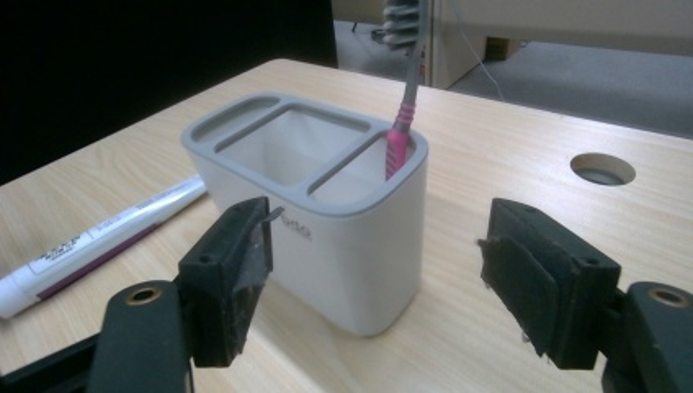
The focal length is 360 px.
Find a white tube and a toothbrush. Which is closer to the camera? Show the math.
White tube: pixel (51, 272), depth ≈ 27.6 cm
Toothbrush: pixel (411, 35), depth ≈ 16.3 cm
Depths: 16.3 < 27.6
Answer: toothbrush
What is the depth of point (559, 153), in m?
0.34
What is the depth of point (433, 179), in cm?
33.6
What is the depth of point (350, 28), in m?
2.59
